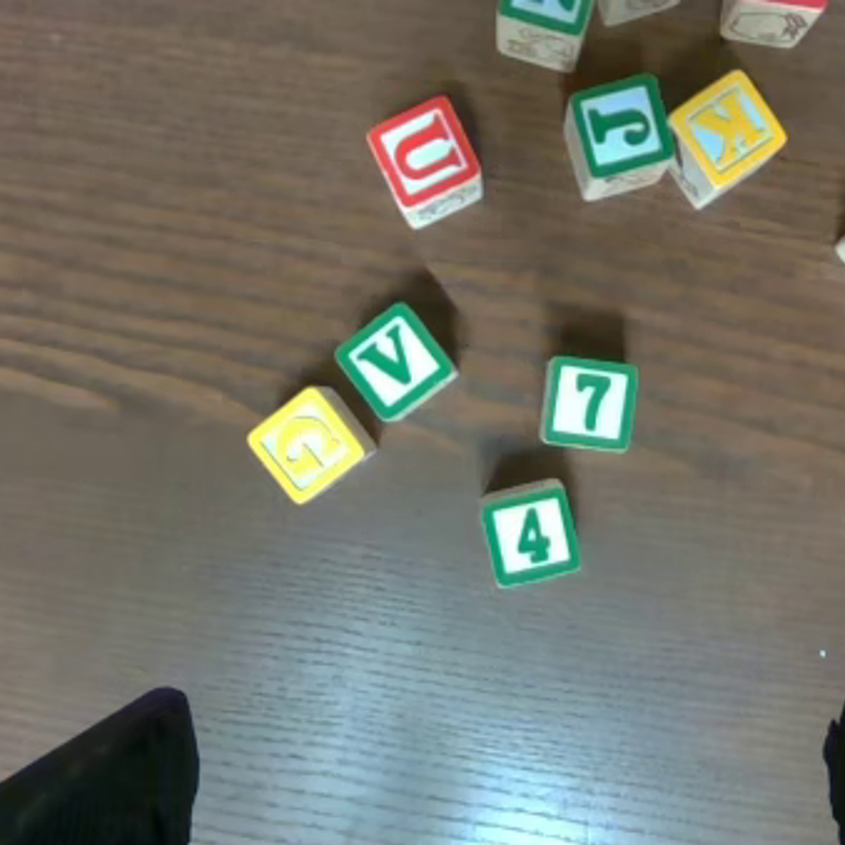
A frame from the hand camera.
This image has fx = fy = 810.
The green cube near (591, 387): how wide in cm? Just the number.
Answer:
3
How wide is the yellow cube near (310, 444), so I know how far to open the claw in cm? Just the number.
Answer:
3
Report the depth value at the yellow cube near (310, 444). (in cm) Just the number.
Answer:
28
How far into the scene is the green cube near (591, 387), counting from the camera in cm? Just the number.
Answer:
28
